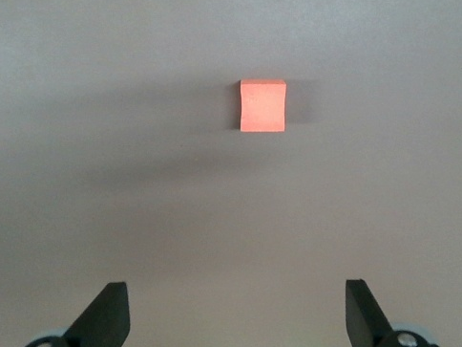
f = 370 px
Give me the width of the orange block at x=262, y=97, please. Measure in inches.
2.3 in

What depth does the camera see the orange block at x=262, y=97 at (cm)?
49.1 cm

